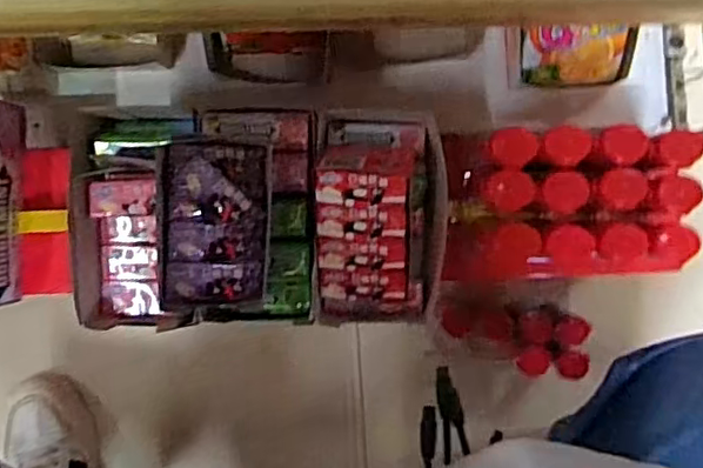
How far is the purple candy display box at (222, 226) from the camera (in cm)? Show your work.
Endpoints: (215, 138), (217, 308)
True size ≈ 12.3 cm
Size in the image = √((217 - 215)² + (308 - 138)²) = 170 px
Focal length ≈ 690 px
Depth = focal length × true size / size in the image = 690 × 12.3 / 170 = 49.9 cm
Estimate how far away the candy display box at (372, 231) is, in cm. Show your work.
Endpoints: (380, 112), (380, 321)
True size ≈ 16.1 cm
Size in the image = 321 - 112 = 209 px
Depth = focal length × true size / size in the image = 690 × 16.1 / 209 = 53.2 cm
